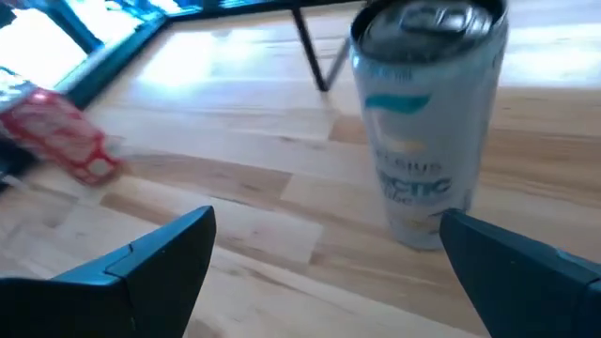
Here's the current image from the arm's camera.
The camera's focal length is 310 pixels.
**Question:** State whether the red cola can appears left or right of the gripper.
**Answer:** left

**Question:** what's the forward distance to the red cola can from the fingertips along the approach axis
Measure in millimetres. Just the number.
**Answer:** 222

